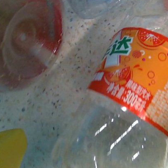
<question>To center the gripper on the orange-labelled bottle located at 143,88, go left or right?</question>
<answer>Right</answer>
